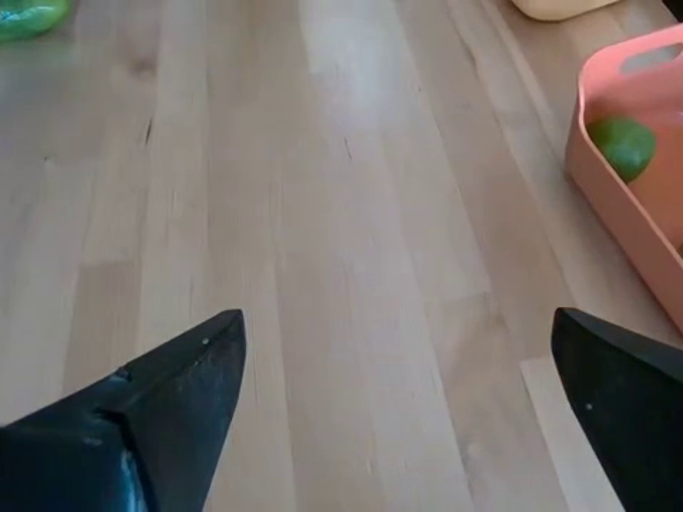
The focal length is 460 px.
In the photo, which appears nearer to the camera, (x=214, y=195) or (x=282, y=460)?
(x=282, y=460)

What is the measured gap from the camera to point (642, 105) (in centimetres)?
33.1

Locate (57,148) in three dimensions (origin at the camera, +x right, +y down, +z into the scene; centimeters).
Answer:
(-24.3, -9.2, 39.9)

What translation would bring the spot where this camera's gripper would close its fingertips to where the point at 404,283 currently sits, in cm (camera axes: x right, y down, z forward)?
(2.8, 0.0, 19.3)

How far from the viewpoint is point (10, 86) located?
0.449 meters

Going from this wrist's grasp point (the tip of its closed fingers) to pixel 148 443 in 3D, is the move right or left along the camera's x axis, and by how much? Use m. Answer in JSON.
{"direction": "left", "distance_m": 0.041}

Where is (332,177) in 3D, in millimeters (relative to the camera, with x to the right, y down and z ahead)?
(-7, -60, 353)

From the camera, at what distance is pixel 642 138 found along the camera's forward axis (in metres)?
0.283

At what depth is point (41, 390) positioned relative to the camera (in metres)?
0.292

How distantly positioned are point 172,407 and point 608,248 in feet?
1.003

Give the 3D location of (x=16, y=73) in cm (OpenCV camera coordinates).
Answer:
(-31.9, -18.0, 45.7)

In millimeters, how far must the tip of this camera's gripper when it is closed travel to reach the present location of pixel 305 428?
178

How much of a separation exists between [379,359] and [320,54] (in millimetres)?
292

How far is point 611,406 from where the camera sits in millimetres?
84

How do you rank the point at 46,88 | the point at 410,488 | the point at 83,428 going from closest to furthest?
the point at 83,428
the point at 410,488
the point at 46,88

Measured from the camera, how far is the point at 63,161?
39.0cm

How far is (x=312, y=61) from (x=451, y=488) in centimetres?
36.0

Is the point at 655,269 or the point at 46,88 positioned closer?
the point at 655,269

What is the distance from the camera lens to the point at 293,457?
0.257 m

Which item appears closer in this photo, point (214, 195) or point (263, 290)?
point (263, 290)

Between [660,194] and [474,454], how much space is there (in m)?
0.221

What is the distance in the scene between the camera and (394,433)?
0.846ft

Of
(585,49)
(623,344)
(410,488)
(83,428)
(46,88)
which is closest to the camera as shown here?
(83,428)

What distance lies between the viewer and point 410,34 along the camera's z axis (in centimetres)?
42.7

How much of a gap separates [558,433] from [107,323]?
287 mm

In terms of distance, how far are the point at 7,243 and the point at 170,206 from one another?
0.410 feet

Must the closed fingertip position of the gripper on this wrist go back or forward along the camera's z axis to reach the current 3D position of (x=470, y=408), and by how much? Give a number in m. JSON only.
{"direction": "forward", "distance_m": 0.151}
